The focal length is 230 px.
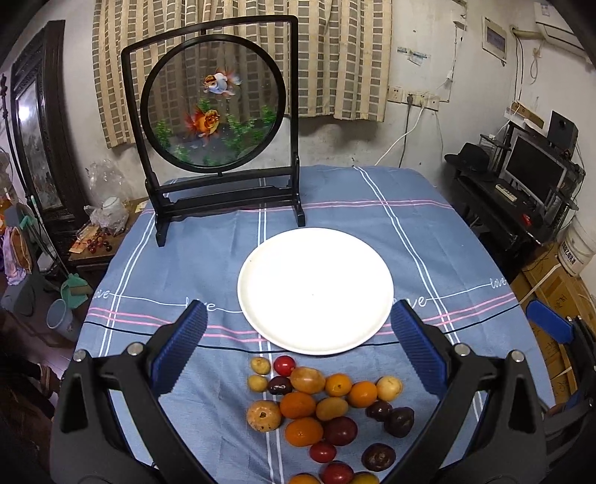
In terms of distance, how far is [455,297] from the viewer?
35.1 cm

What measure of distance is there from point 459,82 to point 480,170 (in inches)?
21.40

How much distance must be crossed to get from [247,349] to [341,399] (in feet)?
0.512

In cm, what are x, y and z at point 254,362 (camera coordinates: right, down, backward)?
(-6.0, 17.3, -27.6)

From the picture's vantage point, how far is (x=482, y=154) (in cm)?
89.5

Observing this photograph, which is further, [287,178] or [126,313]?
[287,178]

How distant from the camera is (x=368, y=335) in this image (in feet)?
0.957

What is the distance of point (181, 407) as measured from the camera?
0.737 feet

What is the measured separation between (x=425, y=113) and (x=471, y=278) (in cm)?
105.7

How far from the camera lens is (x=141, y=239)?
1.540 ft

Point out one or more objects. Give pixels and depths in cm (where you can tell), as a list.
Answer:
- cluttered side table [101,238]: 86.1 cm
- empty white plate [315,290]: 38.4 cm
- monitor [536,175]
- black-framed round goldfish screen [216,112]: 38.8 cm

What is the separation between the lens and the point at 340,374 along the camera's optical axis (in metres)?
0.257

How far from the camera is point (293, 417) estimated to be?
214mm

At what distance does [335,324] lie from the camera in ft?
1.098

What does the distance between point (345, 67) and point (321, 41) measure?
0.573 feet

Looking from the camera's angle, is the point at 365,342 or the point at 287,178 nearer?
the point at 365,342

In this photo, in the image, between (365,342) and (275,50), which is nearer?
(365,342)

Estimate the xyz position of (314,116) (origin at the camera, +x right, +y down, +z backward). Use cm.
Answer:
(8.1, -59.0, -102.1)
